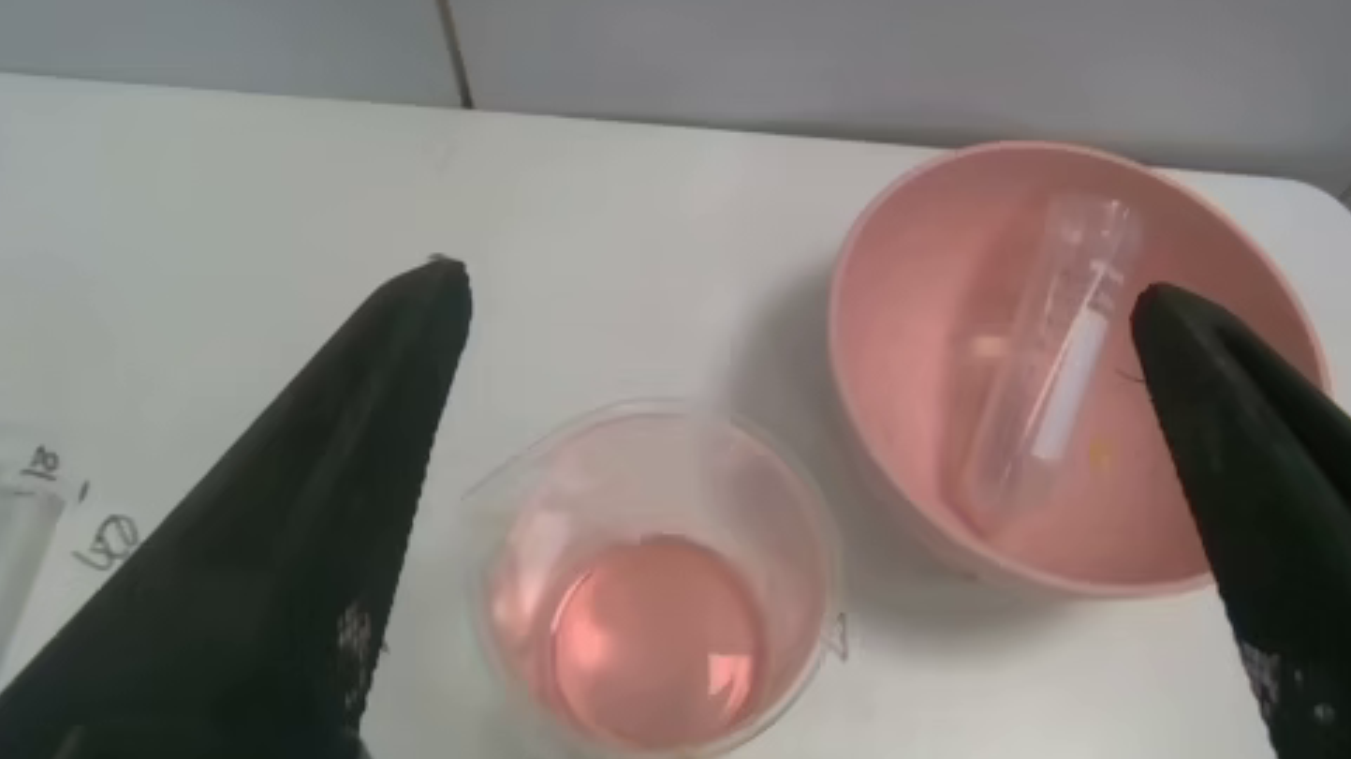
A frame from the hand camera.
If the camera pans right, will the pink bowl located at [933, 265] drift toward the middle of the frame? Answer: yes
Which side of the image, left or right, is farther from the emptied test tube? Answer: left
